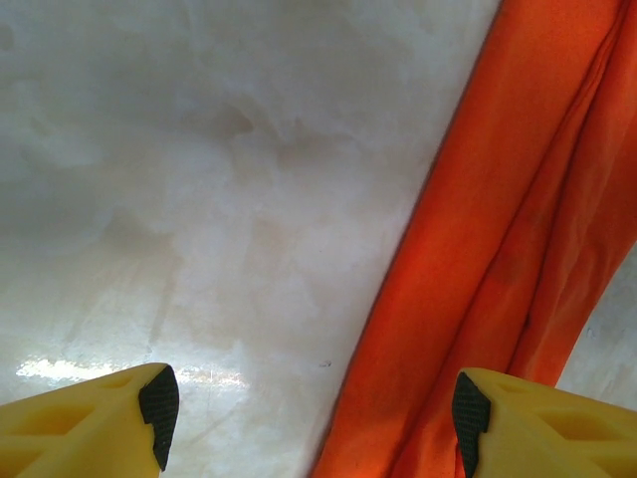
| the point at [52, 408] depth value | 0.071 meters |
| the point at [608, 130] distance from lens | 0.211 meters |
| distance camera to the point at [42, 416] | 0.070 meters |
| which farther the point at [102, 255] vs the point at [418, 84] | the point at [418, 84] |
